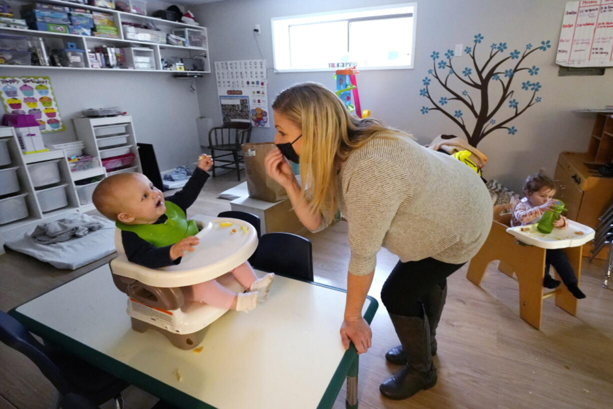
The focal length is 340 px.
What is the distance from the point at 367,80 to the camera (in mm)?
3756

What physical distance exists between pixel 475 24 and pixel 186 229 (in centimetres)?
333

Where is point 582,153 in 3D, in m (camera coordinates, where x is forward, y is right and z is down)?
(2.97, 2.42, -0.44)

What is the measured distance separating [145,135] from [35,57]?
4.72ft

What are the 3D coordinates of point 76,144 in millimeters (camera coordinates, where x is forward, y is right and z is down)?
(3535, -2406, -622)

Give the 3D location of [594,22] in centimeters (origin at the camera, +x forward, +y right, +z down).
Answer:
(280, 238, -150)

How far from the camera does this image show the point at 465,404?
138cm

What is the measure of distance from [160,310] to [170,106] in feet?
14.3

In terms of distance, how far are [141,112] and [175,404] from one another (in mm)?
4309

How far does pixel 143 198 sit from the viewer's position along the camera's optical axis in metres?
1.03

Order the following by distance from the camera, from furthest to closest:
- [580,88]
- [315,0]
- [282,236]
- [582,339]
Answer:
[315,0], [580,88], [582,339], [282,236]

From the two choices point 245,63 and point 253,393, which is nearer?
point 253,393

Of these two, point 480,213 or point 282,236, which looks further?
point 282,236

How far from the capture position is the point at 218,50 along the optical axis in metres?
4.68

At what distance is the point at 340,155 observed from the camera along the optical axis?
2.97 ft

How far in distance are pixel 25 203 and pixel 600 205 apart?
4.63 meters

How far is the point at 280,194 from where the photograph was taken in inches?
105

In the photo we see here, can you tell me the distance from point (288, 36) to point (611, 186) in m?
3.61

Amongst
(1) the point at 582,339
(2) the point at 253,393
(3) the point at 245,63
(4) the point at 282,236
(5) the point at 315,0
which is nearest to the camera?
(2) the point at 253,393

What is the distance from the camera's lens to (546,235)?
1677 millimetres

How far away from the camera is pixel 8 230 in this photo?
115 inches

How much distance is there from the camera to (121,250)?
98 cm

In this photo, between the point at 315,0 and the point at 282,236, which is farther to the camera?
the point at 315,0
